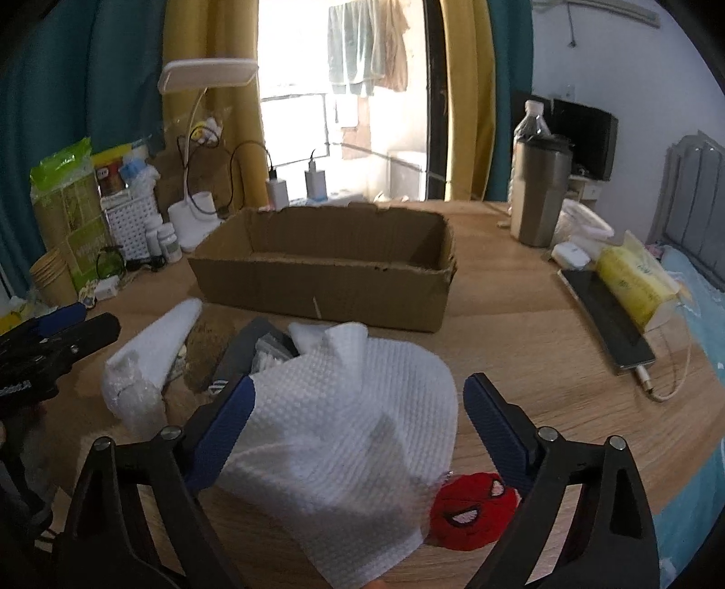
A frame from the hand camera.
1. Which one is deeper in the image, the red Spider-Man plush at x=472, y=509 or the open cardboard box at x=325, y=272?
the open cardboard box
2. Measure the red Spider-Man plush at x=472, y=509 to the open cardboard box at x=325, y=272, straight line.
7.5 in
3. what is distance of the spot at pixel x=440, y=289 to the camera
8.2 in
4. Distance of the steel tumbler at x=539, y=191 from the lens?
12.2 in
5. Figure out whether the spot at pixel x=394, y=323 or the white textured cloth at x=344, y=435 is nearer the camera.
the white textured cloth at x=344, y=435
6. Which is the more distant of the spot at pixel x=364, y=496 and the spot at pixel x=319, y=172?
the spot at pixel x=319, y=172
